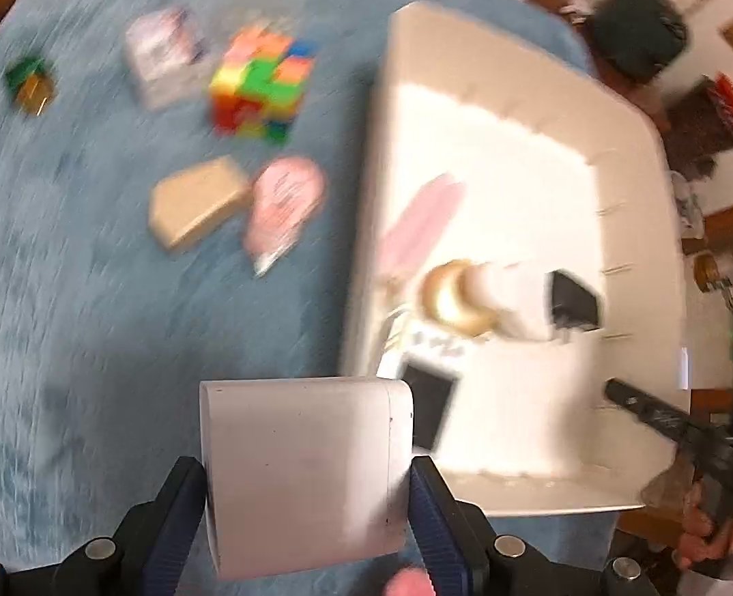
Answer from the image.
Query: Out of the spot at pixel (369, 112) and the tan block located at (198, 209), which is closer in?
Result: The tan block located at (198, 209)
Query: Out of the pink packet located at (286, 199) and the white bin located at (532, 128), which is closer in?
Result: The pink packet
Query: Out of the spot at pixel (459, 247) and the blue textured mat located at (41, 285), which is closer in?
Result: The blue textured mat located at (41, 285)
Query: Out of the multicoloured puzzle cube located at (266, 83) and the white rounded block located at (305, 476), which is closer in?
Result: The white rounded block
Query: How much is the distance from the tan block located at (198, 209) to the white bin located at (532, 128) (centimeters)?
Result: 28.8cm
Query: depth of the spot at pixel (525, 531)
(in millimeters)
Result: 287mm
